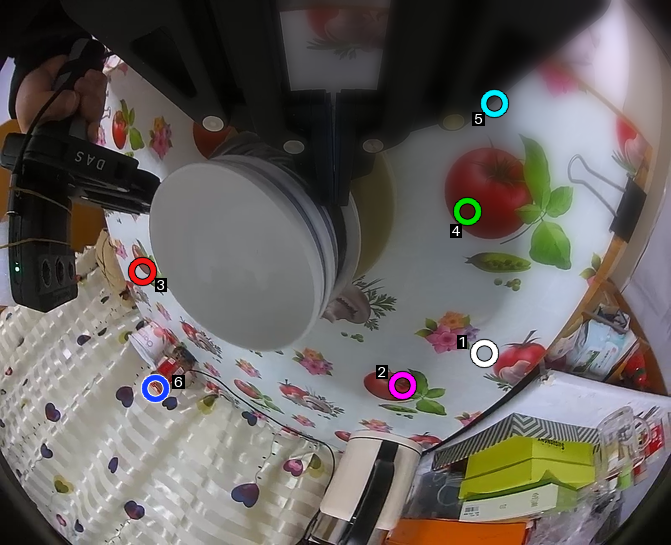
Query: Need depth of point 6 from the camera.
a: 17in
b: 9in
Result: a
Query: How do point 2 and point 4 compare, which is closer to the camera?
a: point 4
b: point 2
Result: a
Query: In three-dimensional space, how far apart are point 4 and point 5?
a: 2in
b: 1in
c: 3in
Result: c
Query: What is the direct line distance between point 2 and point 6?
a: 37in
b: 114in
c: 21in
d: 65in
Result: c
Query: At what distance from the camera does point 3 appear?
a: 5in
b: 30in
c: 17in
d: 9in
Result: c
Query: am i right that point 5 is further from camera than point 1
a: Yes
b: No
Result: b
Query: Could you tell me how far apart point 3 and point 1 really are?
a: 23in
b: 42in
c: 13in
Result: a
